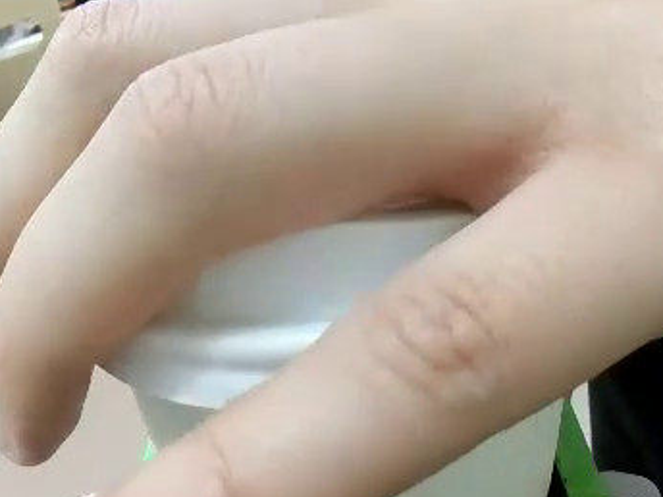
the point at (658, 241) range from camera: 66 mm
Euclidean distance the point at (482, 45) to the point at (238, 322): 43 mm
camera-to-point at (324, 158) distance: 74 mm
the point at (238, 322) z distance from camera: 84 mm
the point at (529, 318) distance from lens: 65 mm
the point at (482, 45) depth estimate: 73 mm
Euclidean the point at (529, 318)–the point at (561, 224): 10 mm
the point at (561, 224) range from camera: 67 mm
